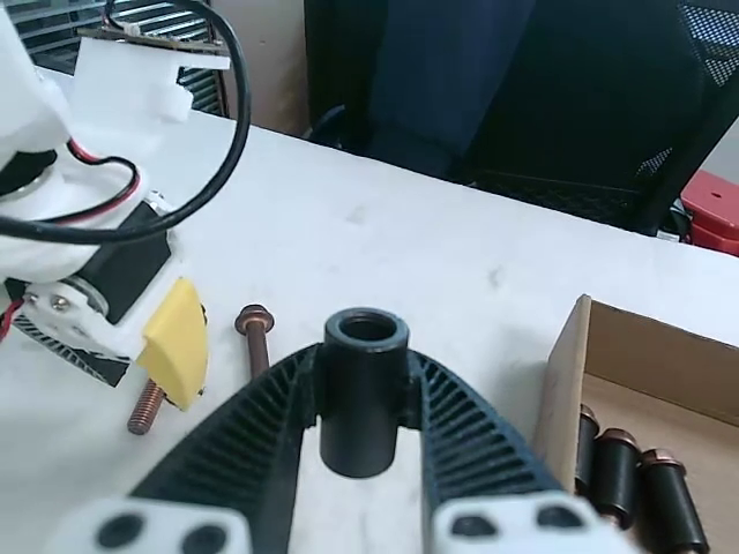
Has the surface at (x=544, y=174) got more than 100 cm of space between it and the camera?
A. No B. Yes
A. No
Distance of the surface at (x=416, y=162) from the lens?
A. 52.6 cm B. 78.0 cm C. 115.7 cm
A. 52.6 cm
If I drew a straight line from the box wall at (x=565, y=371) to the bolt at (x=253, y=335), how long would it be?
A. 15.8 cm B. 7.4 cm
A. 15.8 cm
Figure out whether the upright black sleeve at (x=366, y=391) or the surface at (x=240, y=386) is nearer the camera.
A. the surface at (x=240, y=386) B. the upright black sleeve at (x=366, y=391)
B. the upright black sleeve at (x=366, y=391)
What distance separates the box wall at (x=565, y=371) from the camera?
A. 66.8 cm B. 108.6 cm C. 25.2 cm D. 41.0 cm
C. 25.2 cm
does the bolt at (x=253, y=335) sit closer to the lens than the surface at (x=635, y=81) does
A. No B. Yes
B. Yes
